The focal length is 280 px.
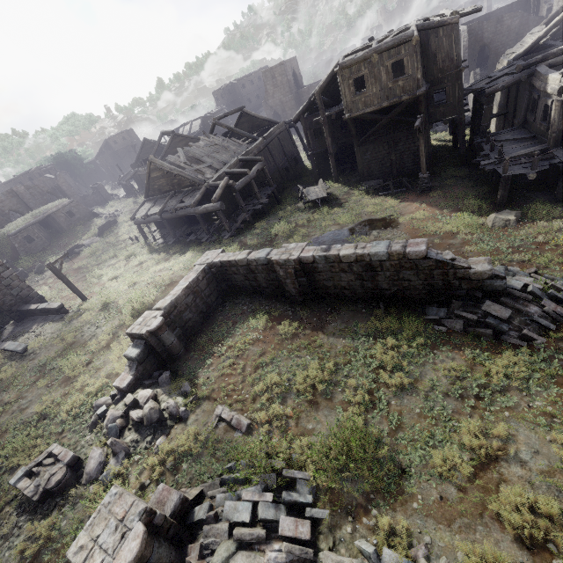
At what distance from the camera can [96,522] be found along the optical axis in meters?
5.96

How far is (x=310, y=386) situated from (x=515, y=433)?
526cm

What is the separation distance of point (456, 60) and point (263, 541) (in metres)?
25.6

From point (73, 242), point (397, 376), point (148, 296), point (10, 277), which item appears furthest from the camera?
point (73, 242)

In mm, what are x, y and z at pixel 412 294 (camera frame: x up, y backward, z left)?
(-491, -10828, -5025)

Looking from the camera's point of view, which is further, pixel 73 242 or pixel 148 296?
pixel 73 242

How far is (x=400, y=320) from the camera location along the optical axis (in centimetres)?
1059

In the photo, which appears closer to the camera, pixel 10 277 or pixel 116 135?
pixel 10 277

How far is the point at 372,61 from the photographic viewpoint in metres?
17.4

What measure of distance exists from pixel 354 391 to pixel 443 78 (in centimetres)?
2110

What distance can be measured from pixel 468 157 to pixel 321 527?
26.0 metres

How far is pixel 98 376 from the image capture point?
12711mm

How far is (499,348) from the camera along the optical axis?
836cm

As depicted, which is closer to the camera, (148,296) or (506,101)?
(148,296)

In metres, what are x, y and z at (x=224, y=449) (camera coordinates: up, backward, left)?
(-4.98, -8.37, 1.69)

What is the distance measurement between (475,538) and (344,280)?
814 cm

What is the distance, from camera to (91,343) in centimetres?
1468

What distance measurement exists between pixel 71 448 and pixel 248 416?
650 centimetres

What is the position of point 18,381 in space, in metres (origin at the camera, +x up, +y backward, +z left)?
(-4.82, -13.60, 12.69)

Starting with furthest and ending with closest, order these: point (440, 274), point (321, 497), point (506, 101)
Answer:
1. point (506, 101)
2. point (440, 274)
3. point (321, 497)

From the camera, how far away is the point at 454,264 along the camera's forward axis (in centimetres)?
938

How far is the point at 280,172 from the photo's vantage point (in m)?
29.9

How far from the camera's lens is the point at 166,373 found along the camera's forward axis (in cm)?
1105
